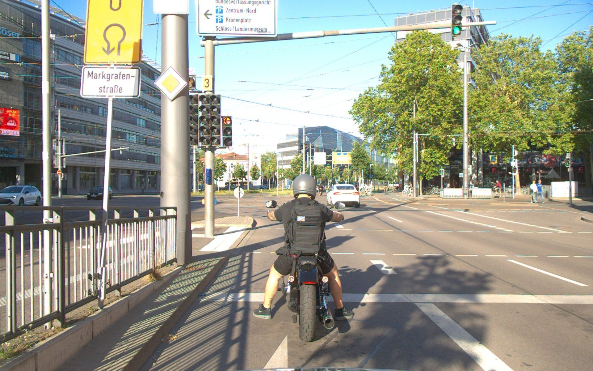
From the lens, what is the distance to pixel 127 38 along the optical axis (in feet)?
17.3

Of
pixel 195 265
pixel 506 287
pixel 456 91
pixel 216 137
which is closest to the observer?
pixel 506 287

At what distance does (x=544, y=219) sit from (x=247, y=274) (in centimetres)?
1862

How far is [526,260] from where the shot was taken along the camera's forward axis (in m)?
10.4

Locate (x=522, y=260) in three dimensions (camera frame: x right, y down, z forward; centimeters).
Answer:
(461, 154, 1039)

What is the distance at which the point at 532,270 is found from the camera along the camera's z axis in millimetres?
9143

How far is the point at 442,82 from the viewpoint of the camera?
58649 mm

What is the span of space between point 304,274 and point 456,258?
6632mm

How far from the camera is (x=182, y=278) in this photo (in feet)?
24.6

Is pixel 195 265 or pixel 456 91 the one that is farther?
pixel 456 91

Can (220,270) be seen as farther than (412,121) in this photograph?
No

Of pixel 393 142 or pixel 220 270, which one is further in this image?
pixel 393 142

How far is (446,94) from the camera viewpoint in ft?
199

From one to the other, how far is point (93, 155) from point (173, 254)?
257 feet

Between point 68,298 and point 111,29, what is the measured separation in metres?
2.64

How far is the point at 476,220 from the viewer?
70.2 ft

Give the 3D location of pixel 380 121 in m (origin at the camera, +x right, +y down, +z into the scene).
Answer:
(10.82, -7.97, 68.10)

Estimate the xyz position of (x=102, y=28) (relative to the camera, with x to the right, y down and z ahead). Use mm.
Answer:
(-2100, -1543, 5262)

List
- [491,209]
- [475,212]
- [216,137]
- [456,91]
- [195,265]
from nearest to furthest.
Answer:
[195,265]
[216,137]
[475,212]
[491,209]
[456,91]

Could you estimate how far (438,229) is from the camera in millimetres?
17341

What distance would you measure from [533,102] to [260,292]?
57.0m

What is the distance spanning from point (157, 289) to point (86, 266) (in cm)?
187

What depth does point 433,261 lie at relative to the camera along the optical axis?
10030 mm
